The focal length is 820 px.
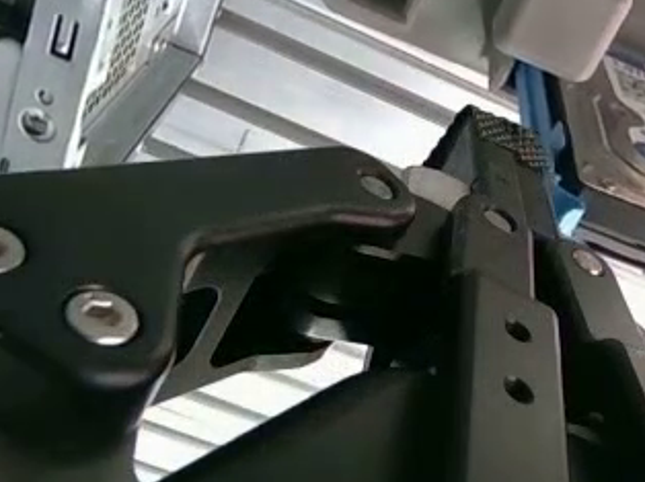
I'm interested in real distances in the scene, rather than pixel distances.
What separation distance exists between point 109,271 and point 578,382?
0.059 m

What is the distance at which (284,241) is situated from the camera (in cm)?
9.9

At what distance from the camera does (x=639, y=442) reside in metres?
0.084

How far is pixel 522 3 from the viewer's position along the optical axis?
20.5cm

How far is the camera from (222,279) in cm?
9.6

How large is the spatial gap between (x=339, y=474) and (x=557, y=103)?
22.2 cm

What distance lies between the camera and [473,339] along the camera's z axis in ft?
0.284

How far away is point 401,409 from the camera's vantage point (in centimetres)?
8.4

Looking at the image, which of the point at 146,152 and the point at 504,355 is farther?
the point at 146,152

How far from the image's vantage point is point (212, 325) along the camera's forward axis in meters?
0.098

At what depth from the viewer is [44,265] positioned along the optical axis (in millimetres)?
78

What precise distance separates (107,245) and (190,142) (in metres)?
0.341

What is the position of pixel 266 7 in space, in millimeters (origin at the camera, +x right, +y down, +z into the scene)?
(-25, -105, 369)

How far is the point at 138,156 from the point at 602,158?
0.258m

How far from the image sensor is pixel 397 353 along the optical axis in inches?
4.38

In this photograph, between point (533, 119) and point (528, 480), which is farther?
point (533, 119)

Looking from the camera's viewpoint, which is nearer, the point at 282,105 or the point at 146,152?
the point at 282,105

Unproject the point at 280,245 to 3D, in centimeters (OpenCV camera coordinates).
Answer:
(-0.5, 0.0, 9.9)

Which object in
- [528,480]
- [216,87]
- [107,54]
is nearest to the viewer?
[528,480]

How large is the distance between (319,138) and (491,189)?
10.92 inches

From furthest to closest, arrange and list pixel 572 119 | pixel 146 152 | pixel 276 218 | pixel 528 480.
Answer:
pixel 146 152 → pixel 572 119 → pixel 276 218 → pixel 528 480

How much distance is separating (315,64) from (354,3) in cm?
6.9

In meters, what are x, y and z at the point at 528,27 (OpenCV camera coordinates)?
(0.054, -0.056, 0.207)
